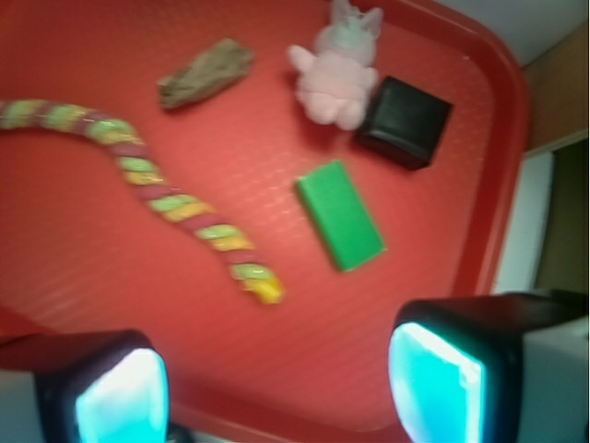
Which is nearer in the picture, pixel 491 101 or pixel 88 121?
pixel 88 121

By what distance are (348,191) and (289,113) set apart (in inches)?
2.56

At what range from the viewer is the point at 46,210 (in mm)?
177

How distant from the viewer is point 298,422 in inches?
6.90

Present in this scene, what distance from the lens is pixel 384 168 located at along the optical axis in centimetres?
19.5

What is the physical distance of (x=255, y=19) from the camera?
19.6 centimetres

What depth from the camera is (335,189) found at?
0.562 ft

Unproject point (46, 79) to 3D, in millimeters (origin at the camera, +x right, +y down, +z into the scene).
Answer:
(-153, -96, 184)

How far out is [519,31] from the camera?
7.20 inches

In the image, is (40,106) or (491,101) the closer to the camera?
(40,106)

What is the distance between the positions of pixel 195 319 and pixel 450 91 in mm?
224

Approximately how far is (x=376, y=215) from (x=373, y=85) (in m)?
0.08

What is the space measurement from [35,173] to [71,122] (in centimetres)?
4.2

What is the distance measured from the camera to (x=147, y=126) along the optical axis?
7.32 inches

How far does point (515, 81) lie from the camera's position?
187 millimetres

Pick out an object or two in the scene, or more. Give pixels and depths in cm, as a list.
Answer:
- green block (340, 215): 17.1 cm

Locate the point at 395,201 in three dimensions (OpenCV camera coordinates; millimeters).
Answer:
(73, -16, 193)
